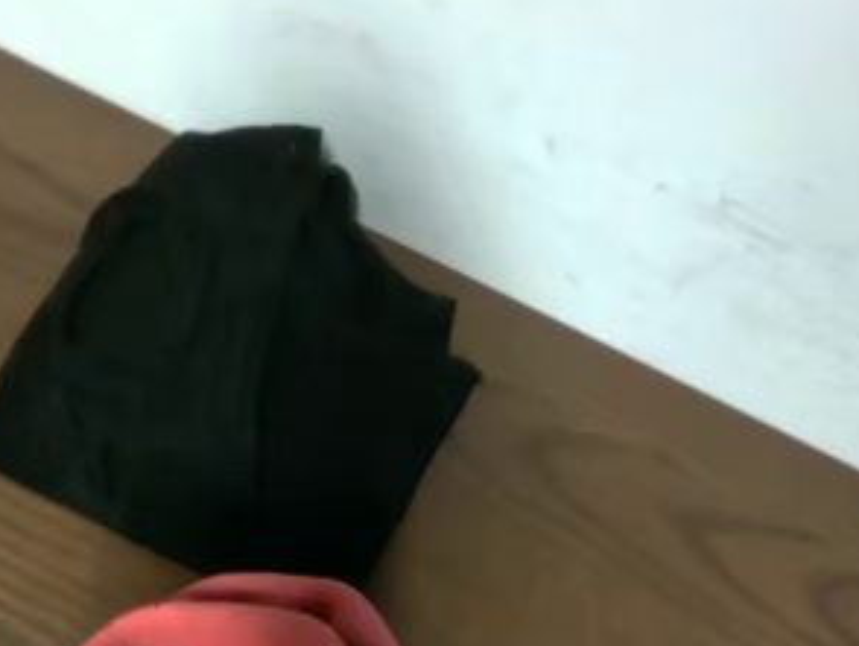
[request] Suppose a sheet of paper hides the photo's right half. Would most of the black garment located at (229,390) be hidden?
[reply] No
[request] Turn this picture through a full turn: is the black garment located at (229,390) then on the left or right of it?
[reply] Left
